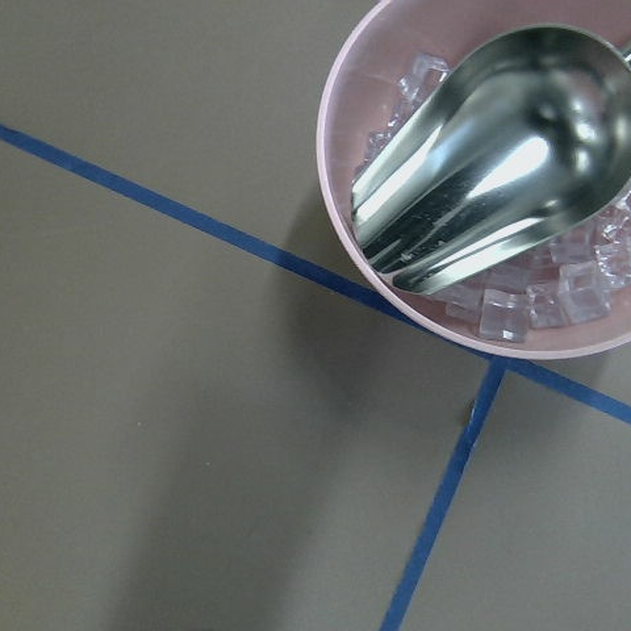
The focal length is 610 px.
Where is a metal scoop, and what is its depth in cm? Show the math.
Location: (530, 137)
Opposite edges: (473, 53), (619, 189)
Apparent size = sqrt((619 - 473)^2 + (189 - 53)^2) = 200 px
Real size ≈ 9.7 cm
Depth = focal length * real size / apparent size = 610 * 9.7 / 200 = 29.6 cm
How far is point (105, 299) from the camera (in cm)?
36.4
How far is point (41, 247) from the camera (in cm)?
36.7
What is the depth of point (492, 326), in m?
0.320
